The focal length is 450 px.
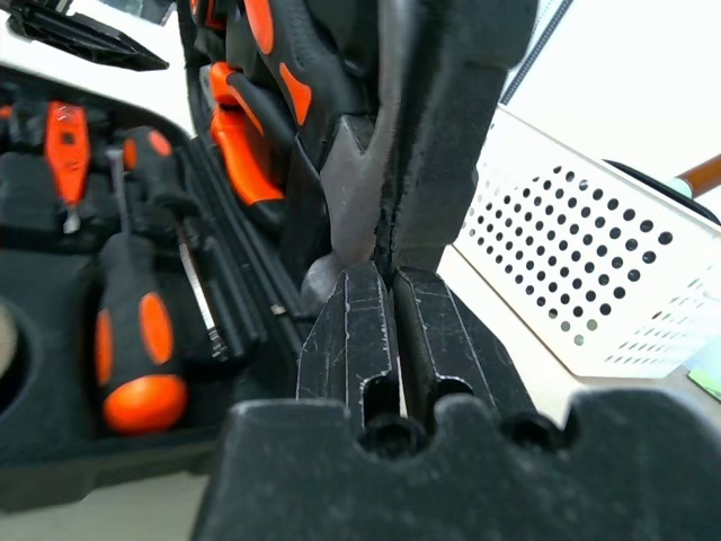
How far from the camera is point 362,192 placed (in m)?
0.106

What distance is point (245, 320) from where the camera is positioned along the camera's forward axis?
16.9cm

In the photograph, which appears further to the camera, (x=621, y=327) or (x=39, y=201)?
(x=621, y=327)

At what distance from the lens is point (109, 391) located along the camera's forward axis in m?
0.124

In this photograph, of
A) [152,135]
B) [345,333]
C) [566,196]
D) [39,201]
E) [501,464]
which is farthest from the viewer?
[566,196]

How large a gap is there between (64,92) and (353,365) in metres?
0.273

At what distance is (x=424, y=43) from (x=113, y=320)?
0.398 ft

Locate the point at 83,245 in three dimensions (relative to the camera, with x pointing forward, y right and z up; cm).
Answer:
(17.4, -10.7, 0.9)

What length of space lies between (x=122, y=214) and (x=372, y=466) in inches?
7.32

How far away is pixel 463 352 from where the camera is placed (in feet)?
0.218

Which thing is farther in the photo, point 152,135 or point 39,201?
point 152,135

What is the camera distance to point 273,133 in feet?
0.549

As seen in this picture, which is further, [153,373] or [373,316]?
[153,373]

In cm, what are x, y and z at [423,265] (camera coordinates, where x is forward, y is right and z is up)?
(10.8, 1.6, 0.1)

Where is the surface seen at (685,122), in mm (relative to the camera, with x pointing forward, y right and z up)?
(585, 436, 192)

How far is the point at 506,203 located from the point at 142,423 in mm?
330

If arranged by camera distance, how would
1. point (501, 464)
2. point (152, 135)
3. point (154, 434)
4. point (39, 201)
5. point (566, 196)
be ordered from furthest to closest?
point (566, 196) → point (152, 135) → point (39, 201) → point (154, 434) → point (501, 464)

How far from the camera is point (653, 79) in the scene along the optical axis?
618 millimetres

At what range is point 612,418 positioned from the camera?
4.6 cm

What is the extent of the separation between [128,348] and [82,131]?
15.2cm

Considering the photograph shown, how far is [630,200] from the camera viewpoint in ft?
0.960

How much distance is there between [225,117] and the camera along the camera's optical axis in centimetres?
22.3

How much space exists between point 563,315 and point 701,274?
0.275 ft
